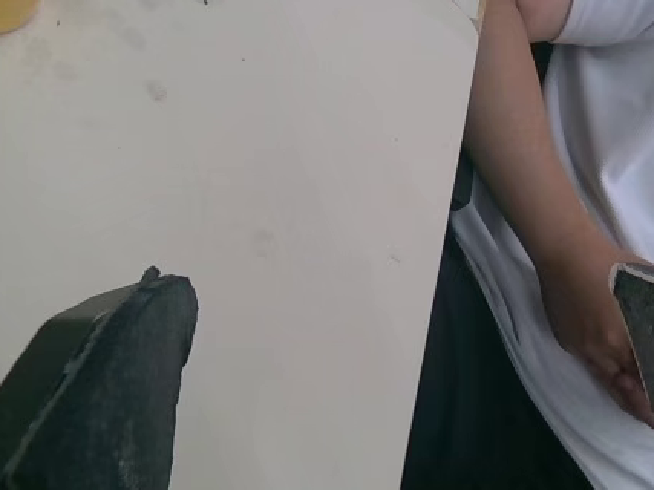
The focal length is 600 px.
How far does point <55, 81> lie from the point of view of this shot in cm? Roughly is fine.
17 cm
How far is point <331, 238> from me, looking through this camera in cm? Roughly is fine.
20 cm
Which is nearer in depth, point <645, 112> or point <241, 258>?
point <241, 258>
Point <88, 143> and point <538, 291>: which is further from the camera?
point <538, 291>
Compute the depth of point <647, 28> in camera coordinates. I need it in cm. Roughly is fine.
55 cm
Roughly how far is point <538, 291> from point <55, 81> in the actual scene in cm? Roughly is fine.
47 cm
